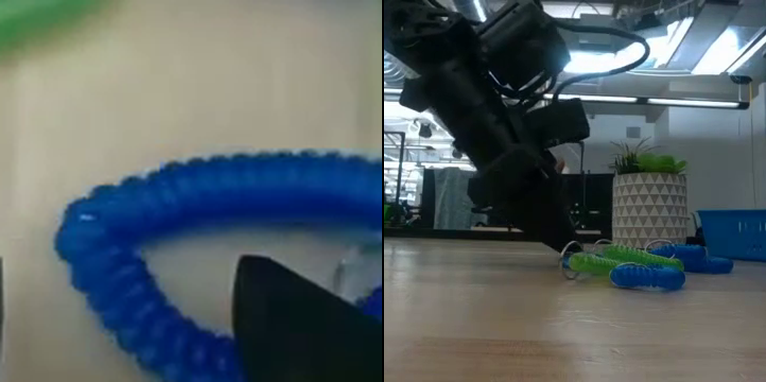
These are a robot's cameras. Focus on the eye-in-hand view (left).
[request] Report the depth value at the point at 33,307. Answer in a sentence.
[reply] I'd estimate 115mm.
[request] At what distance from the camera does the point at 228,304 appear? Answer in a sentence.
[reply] That's 113mm.
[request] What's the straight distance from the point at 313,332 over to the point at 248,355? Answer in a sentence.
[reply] They're about 13mm apart.
